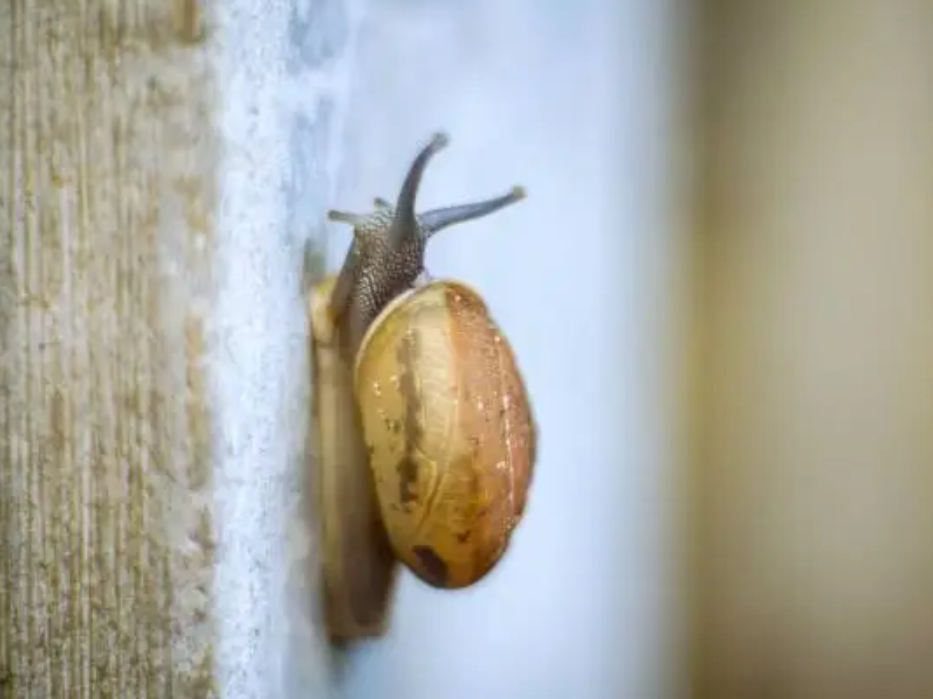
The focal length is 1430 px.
Question: How far does the snail shell at (x=446, y=430) lie from the point of view of this shot?
(1) 34 mm
(2) 74 mm
Answer: 2

Question: Please report the distance between the lens and the point at (x=367, y=465).
(1) 77 mm
(2) 138 mm
Answer: 1

Question: What is the distance between the camera and the snail?
(1) 16 mm
(2) 74 mm
(3) 34 mm
(4) 7 mm
Answer: 2

Question: Say the depth of the point at (x=449, y=449).
(1) 140 mm
(2) 74 mm
Answer: 2

Question: Depth estimate for the point at (x=180, y=53), please.
(1) 63 mm
(2) 205 mm
(3) 114 mm
(4) 35 mm
Answer: 1

Question: Depth reading at the point at (x=212, y=373)?
(1) 111 mm
(2) 64 mm
(3) 37 mm
(4) 21 mm
Answer: 2

Question: Based on this photo, what's the distance between the snail at (x=414, y=413) and the snail shell at (x=446, y=430)? [millimeters]
Answer: 2 mm.

